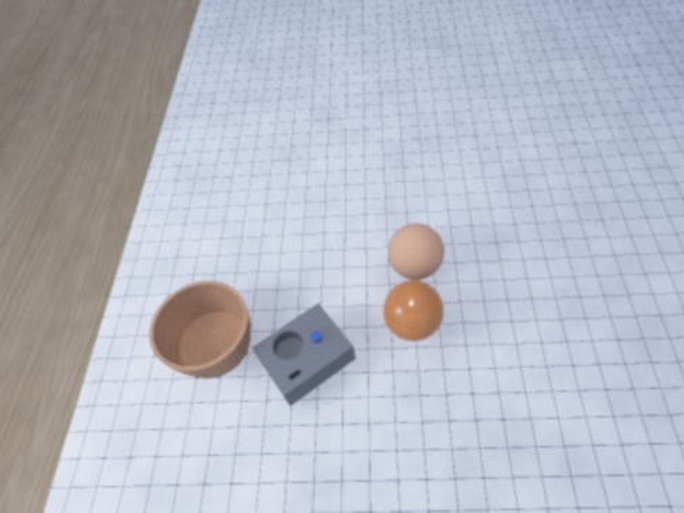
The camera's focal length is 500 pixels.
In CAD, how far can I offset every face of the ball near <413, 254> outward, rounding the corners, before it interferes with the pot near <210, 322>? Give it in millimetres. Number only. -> 169
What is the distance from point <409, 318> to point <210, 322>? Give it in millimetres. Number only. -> 240
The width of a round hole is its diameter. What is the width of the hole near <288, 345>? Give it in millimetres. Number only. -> 33
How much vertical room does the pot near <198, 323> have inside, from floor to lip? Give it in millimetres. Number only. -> 49
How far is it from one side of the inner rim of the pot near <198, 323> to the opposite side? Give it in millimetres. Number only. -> 97
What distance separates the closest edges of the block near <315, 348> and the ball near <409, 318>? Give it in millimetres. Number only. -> 43
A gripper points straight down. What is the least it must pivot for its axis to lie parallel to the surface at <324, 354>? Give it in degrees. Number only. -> 89
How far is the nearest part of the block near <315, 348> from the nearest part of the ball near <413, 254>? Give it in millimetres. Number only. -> 94
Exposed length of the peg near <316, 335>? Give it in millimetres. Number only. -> 7
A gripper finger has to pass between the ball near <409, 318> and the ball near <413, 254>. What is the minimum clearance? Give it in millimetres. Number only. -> 11
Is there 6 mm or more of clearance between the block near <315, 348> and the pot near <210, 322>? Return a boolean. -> true
